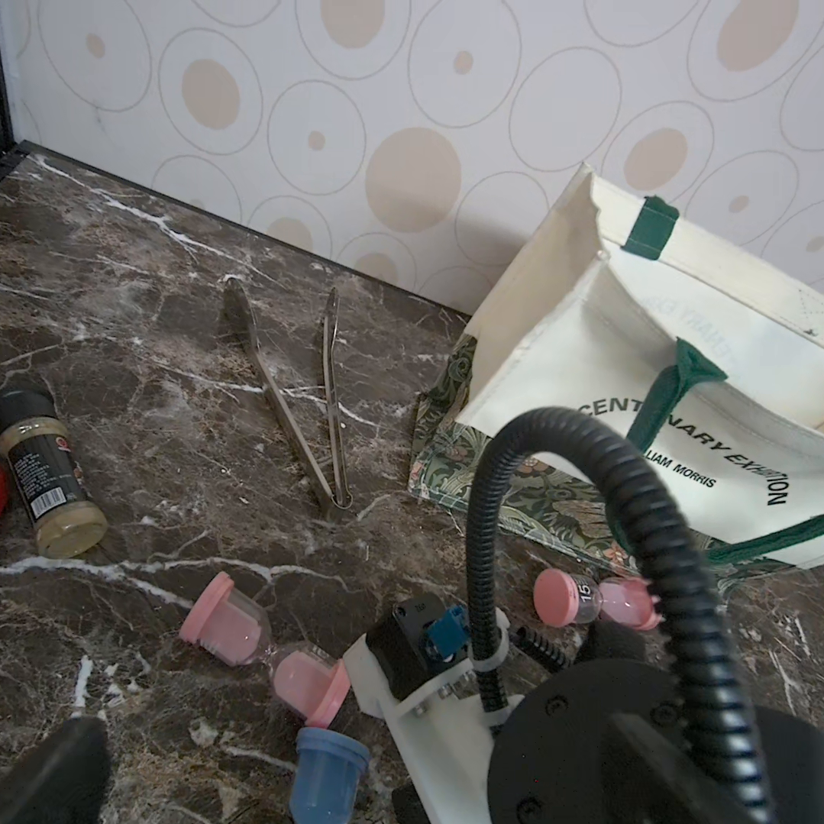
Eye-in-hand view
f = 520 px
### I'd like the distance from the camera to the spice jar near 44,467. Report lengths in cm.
From the look of it, the spice jar near 44,467 is 31.4 cm from the camera.

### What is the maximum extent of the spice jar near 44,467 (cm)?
The actual length of the spice jar near 44,467 is close to 11.3 cm.

